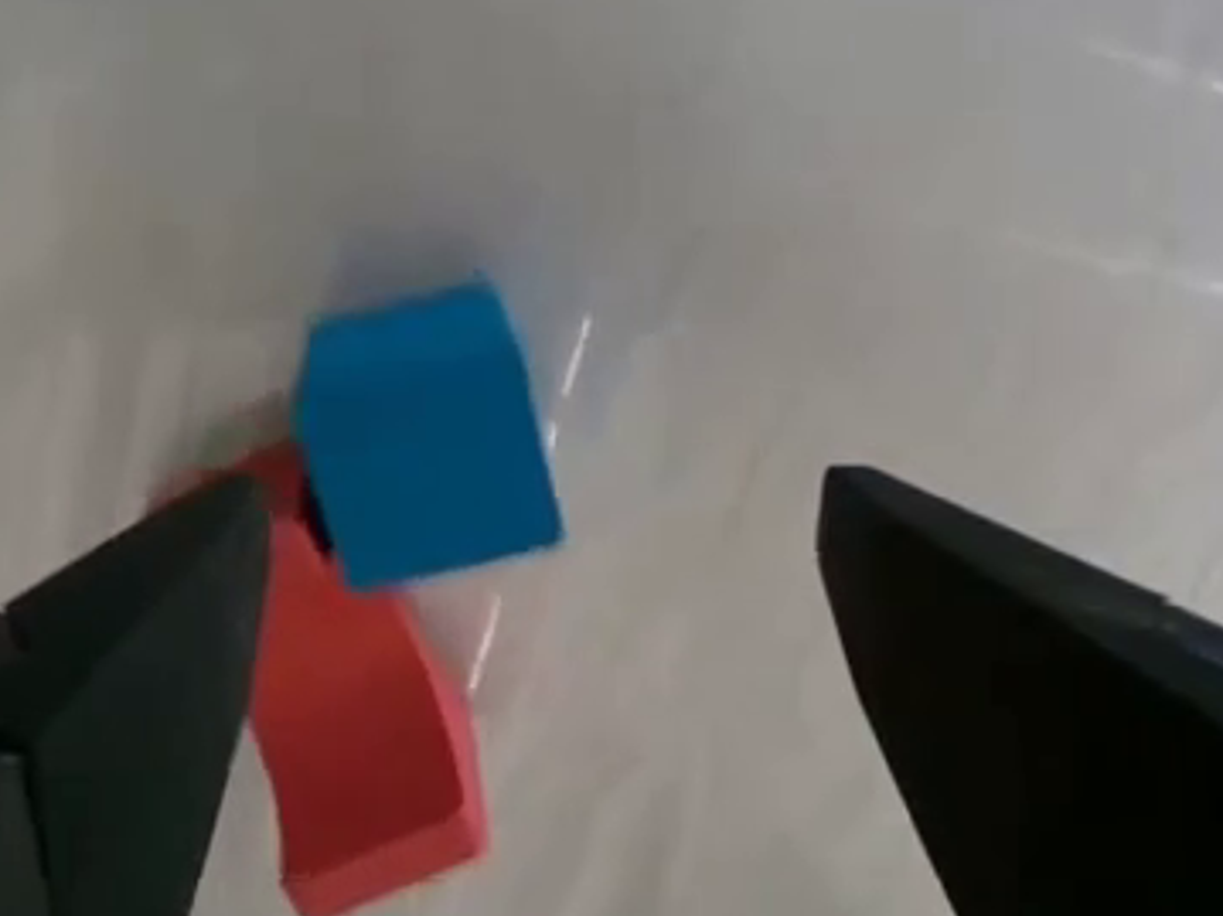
**How about the matte blue cube at <427, 430>, does it exceed 0.06 m across? Return a boolean.**
False

**Would you say the red block at <362, 737> or the matte blue cube at <427, 430> is farther from the camera?**
The red block

